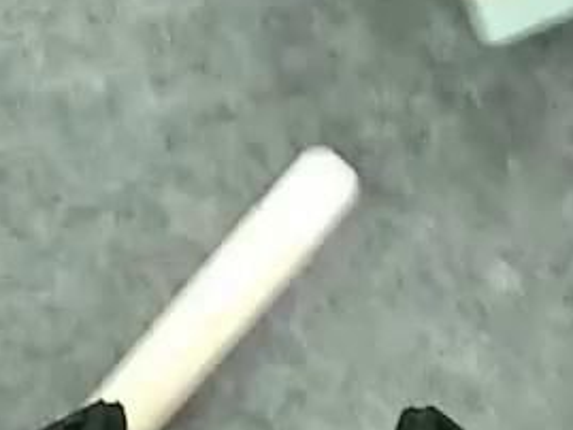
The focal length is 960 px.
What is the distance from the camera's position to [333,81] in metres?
0.176

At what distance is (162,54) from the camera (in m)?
0.178

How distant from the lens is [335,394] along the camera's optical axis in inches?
7.31

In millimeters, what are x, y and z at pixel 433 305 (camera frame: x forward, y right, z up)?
(181, 27, -17)

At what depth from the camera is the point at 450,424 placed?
12.6 cm

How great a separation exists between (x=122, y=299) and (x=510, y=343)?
2.87 inches

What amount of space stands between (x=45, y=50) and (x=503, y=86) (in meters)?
0.083

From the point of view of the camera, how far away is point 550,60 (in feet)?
0.567

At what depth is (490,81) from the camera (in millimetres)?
174

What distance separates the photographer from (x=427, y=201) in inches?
7.02

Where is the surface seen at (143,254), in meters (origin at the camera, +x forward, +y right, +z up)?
(0.185, -0.027, -0.008)

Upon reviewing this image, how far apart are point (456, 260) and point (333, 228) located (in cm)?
2.3

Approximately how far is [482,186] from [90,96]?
73 mm

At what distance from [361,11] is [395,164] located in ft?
0.090

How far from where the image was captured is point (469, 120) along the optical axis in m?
0.176

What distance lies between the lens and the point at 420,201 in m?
0.178

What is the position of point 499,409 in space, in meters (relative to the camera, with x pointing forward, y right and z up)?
(0.183, 0.039, -0.036)
